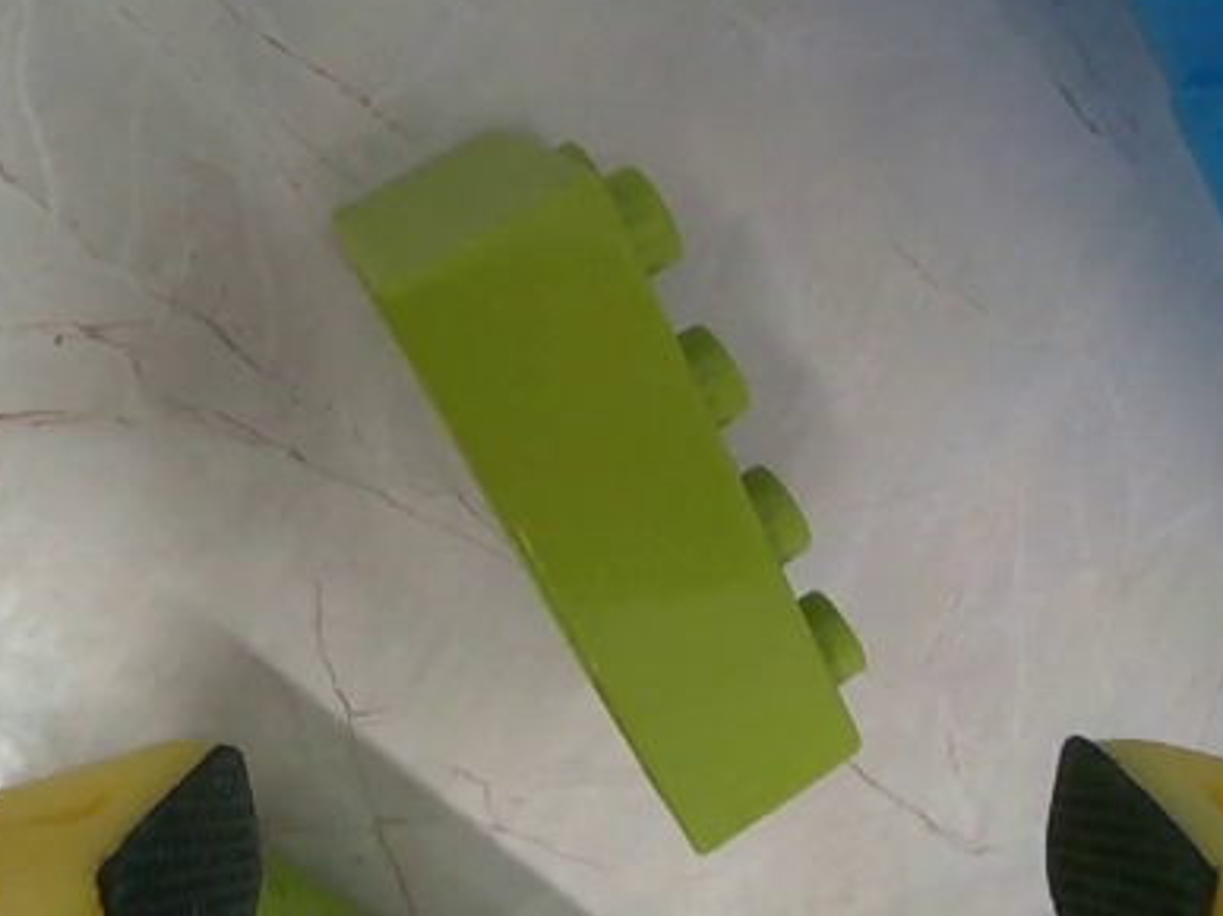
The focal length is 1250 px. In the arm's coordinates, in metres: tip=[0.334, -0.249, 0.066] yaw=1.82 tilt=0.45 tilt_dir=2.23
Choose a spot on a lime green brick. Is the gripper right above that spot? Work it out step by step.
Lime green brick: at (598, 478)
Going straight down, the gripper lands at: (575, 700)
Offset right in the image ≈ 0.002 m
Offset up in the image ≈ 0.020 m
Image right, in the arm's axes = (cos(yaw), sin(yaw)) = (cos(1.82), sin(1.82)) = (-0.247, 0.969)
Image up, in the arm's axes = (-sin(yaw), cos(yaw)) = (-0.969, -0.247)
Move = offset right × image right + offset up × image up = 0.002 × (-0.247, 0.969) + 0.020 × (-0.969, -0.247) = (-0.020, -0.003) m
Goal = tip + move = (0.334, -0.249) + (-0.020, -0.003) = (0.314, -0.252) m
Length of the move = √((-0.020)² + (-0.003)²) = 0.02022 m
Lined up (within 0.02 m)? 0.02022 ≥ 0.02, so no
